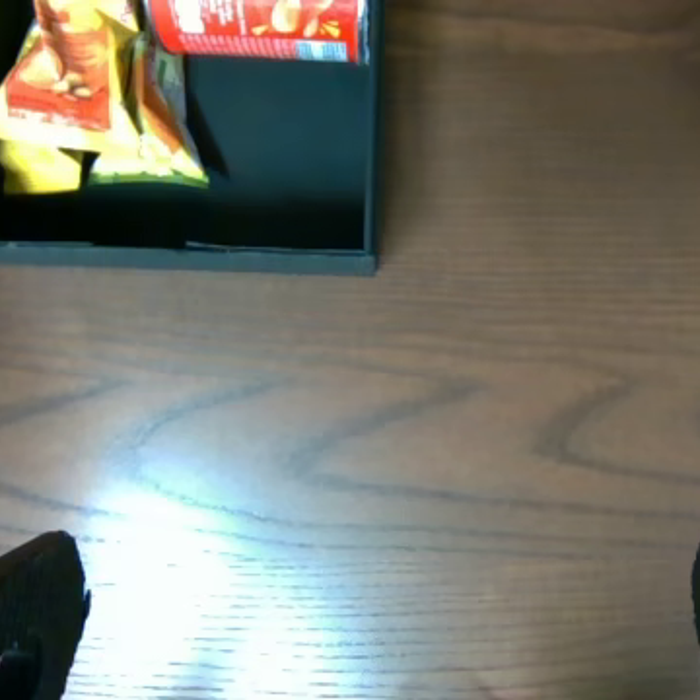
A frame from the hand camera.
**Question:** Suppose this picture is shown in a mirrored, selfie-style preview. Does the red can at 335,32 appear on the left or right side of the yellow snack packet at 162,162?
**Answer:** Left

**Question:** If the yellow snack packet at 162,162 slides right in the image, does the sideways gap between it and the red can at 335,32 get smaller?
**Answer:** Yes

